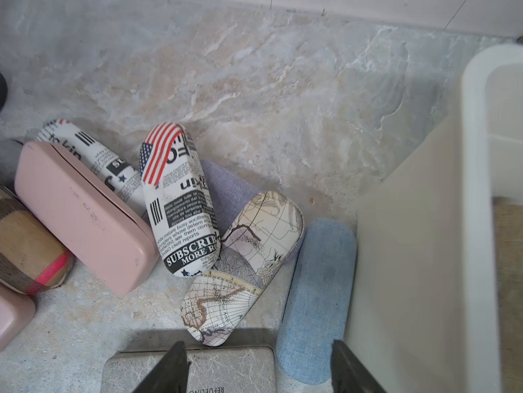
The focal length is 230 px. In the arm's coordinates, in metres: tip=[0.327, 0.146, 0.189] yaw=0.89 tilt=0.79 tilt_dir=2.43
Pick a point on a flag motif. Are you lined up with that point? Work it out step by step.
Flag motif: pixel (157, 145)
Where the gripper would land if lowered straight down: (252, 321)
Gap right in the picture ≈ -0.105 m
Gap up in the picture ≈ 0.166 m
Picture right, in the arm's axes = (cos(yaw), sin(yaw)) = (cos(0.89), sin(0.89)) = (0.629, 0.777)
Picture up, in the arm's axes = (-sin(yaw), cos(yaw)) = (-0.777, 0.629)
Move = gap right * picture right + gap up * picture up = -0.105 * (0.629, 0.777) + 0.166 * (-0.777, 0.629) = (-0.195, 0.023) m
Goal = tip + move = (0.327, 0.146) + (-0.195, 0.023) = (0.132, 0.169) m
Distance to move = sqrt((-0.195)^2 + 0.023^2) = 0.196 m
Lined up (within 0.02 m)? 0.196 >= 0.02, so no
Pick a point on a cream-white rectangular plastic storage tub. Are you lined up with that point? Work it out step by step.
Cream-white rectangular plastic storage tub: pixel (512, 147)
Where the gripper would land if lowered straight down: (252, 321)
Gap right in the picture ≈ 0.212 m
Gap up in the picture ≈ 0.133 m
Picture right, in the arm's axes = (cos(yaw), sin(yaw)) = (cos(0.89), sin(0.89)) = (0.629, 0.777)
Picture up, in the arm's axes = (-sin(yaw), cos(yaw)) = (-0.777, 0.629)
Move = gap right * picture right + gap up * picture up = 0.212 * (0.629, 0.777) + 0.133 * (-0.777, 0.629) = (0.030, 0.248) m
Goal = tip + move = (0.327, 0.146) + (0.030, 0.248) = (0.357, 0.394) m
Distance to move = sqrt(0.030^2 + 0.248^2) = 0.250 m
Lined up (within 0.02 m)? 0.250 >= 0.02, so no
